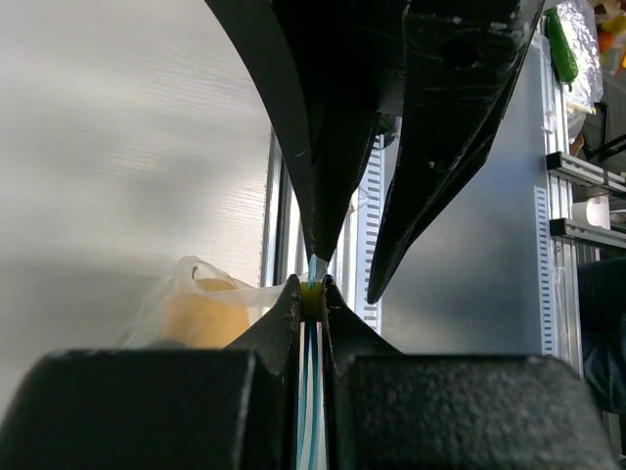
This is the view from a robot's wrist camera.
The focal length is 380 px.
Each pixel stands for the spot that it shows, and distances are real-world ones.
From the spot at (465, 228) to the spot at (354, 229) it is 198 mm.
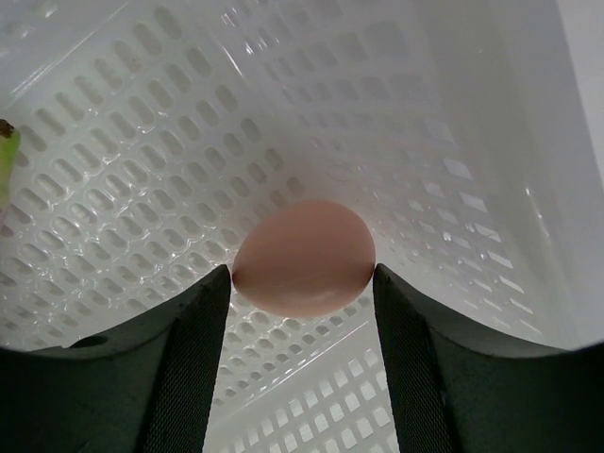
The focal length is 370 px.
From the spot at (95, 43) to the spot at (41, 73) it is 23 mm.
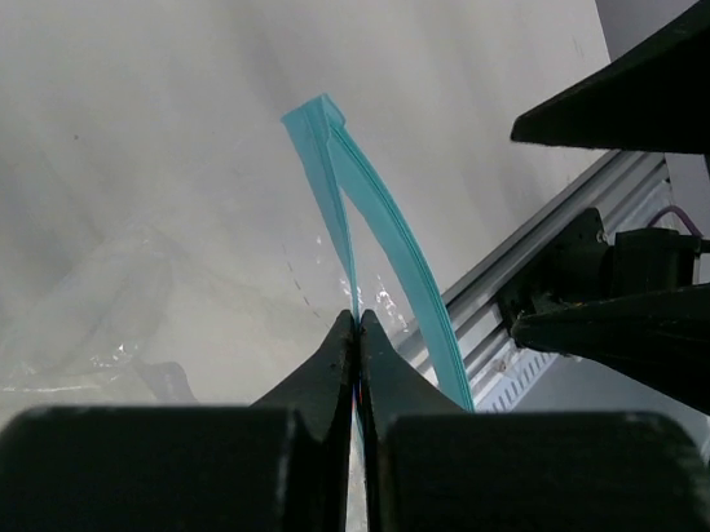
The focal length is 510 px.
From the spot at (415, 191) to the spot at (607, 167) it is 329 mm.
